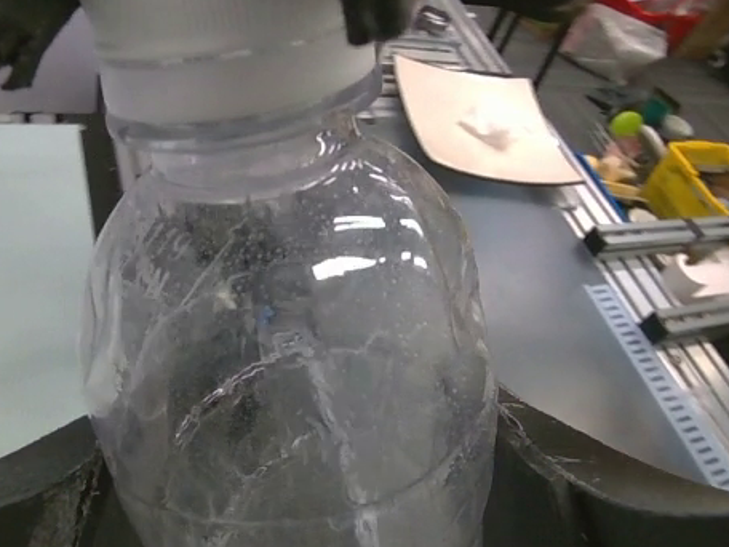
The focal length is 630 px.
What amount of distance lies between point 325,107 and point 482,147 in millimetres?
738

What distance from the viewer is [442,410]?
0.287 ft

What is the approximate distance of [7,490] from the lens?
0.069 metres

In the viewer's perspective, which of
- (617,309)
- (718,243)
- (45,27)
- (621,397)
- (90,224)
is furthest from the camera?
(718,243)

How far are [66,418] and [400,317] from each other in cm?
42.5

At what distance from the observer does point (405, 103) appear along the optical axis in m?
0.787

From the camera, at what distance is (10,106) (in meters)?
0.623

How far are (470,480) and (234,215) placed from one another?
2.20 inches

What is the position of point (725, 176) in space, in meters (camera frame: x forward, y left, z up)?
(2.307, -1.284, 0.344)

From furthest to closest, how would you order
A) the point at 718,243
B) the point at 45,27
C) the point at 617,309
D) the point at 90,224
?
the point at 718,243 → the point at 617,309 → the point at 90,224 → the point at 45,27

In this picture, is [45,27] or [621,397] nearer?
[45,27]

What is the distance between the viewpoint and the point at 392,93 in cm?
81.9

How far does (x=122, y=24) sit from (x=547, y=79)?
305.7cm

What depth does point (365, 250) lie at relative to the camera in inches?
3.16

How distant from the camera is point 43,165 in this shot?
569mm

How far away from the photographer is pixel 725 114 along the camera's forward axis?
3.100 m

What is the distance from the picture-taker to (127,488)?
8.2 cm

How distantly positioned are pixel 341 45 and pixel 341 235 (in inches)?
0.88

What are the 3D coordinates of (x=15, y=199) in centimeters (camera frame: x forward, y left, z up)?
(53.4, 30.9, 6.6)

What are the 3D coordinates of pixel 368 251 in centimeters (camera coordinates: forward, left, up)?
(8.0, 0.0, 0.3)

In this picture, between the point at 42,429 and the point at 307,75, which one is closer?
the point at 307,75

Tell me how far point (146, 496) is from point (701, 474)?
63.7 centimetres

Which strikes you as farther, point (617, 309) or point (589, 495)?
point (617, 309)
